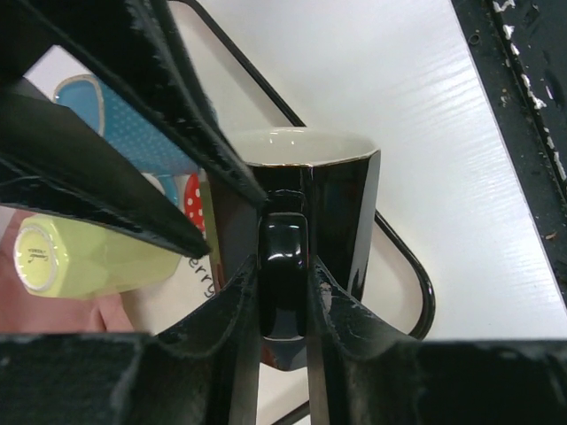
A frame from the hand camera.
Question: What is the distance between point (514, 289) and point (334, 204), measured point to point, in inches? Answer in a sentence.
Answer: Measured point to point, point (514, 289) and point (334, 204) are 6.6 inches apart.

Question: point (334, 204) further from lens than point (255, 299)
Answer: Yes.

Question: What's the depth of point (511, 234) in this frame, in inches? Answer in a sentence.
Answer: In this image, the depth of point (511, 234) is roughly 9.5 inches.

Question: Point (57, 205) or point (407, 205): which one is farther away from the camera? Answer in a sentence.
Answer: From the camera's viewpoint, the farther of point (57, 205) and point (407, 205) is point (407, 205).

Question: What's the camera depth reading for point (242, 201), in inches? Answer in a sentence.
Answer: In camera coordinates, point (242, 201) has a depth of 6.1 inches.

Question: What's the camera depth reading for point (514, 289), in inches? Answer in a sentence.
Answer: Along the camera's viewing axis, point (514, 289) is 9.6 inches out.

